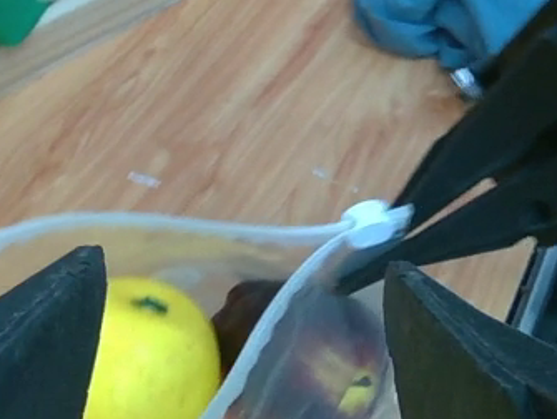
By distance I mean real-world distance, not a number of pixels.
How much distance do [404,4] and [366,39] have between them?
53 mm

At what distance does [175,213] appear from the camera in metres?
0.506

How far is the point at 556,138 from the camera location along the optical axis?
199 millimetres

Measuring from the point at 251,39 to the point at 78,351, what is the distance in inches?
20.14

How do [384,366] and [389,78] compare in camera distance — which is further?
[389,78]

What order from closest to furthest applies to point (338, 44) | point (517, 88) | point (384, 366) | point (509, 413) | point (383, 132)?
point (509, 413), point (517, 88), point (384, 366), point (383, 132), point (338, 44)

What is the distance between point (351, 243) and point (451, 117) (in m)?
0.399

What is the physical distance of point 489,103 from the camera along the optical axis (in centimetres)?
20.1

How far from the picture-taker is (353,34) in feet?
2.048

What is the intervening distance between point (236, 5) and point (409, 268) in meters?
0.533

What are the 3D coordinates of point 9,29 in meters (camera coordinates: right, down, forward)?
(-0.208, -0.139, 0.484)

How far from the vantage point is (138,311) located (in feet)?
0.899

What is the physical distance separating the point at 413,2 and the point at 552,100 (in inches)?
17.00

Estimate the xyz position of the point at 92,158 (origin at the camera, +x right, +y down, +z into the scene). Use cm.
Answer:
(-15.1, -4.1, 52.0)

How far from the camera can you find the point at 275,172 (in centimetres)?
53.5

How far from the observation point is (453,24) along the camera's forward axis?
1.930ft

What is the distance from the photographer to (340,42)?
616mm

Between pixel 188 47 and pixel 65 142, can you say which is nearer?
pixel 65 142

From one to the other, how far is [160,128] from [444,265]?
0.838ft

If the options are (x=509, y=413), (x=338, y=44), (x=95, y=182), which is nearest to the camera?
(x=509, y=413)

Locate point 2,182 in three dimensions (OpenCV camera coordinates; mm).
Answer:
(-217, -22, 499)

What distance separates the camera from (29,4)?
1.709 feet

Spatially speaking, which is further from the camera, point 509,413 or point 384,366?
point 384,366
